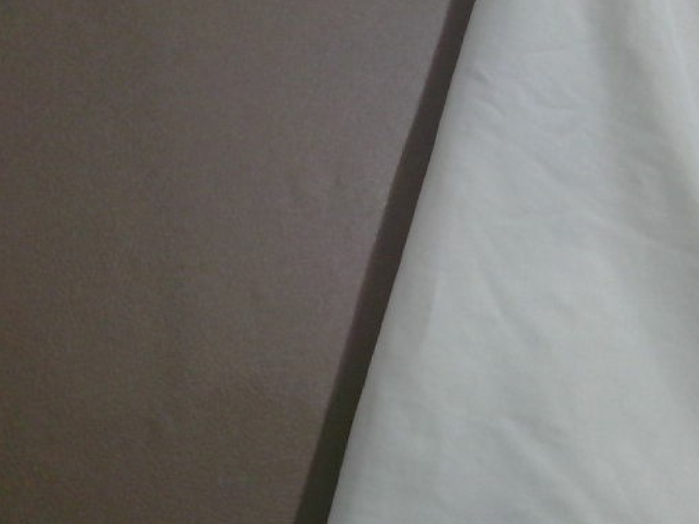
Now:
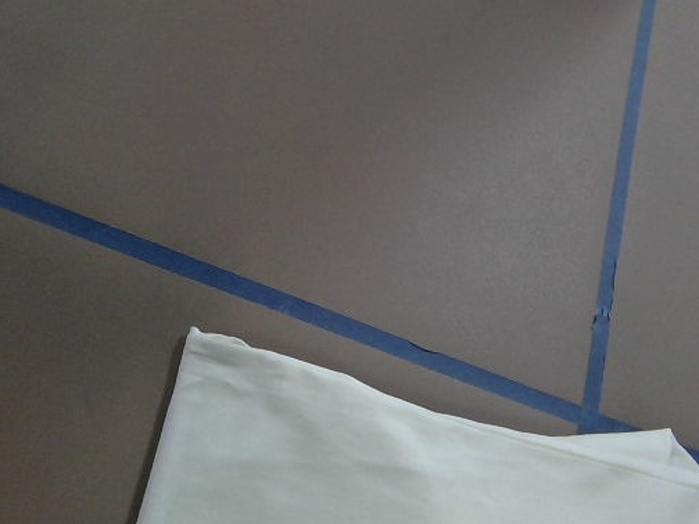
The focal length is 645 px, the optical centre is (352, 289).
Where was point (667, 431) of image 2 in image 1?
out of view
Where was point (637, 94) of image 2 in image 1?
out of view
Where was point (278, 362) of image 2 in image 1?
out of view
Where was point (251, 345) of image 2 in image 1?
out of view
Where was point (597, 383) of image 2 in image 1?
out of view
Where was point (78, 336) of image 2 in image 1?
out of view
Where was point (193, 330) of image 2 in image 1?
out of view
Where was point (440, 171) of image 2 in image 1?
out of view
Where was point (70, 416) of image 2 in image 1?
out of view
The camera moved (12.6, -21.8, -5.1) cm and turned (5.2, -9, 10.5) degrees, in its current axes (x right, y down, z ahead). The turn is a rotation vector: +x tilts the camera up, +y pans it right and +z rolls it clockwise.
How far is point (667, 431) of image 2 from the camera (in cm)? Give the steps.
Match in image 1: out of view, so can't triangulate
Depth ≈ 32.8 cm
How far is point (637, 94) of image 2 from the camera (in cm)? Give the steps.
Match in image 1: out of view, so can't triangulate
Depth ≈ 41.1 cm
